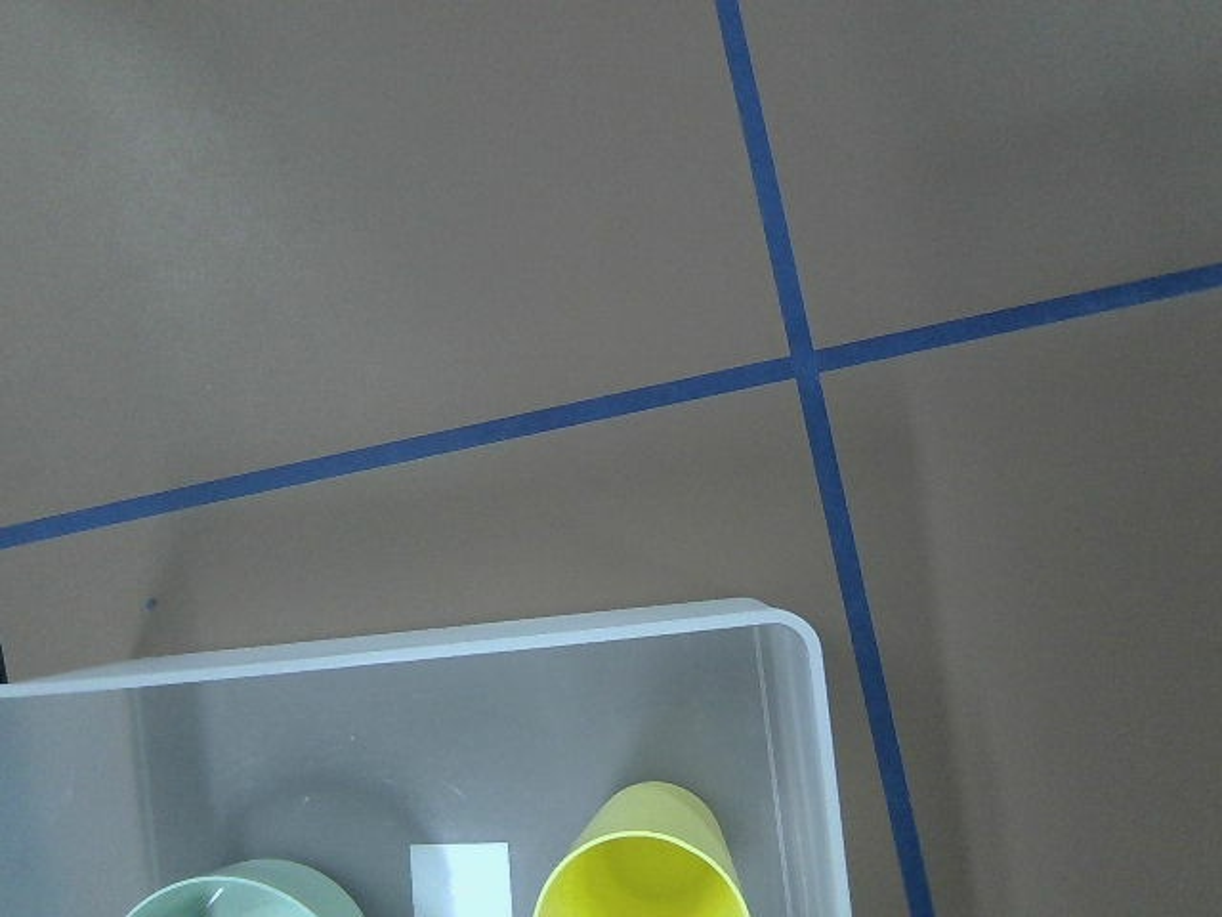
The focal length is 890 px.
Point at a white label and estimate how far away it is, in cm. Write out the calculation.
Pixel: (461, 883)
Opposite edges: (411, 879), (510, 879)
Apparent size = 510 - 411 = 99 px
Real size: about 4.5 cm
Depth = focal length * real size / apparent size = 890 * 4.5 / 99 = 40.5 cm
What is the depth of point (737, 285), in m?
0.387
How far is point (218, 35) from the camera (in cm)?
41.4
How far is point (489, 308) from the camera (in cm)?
39.9
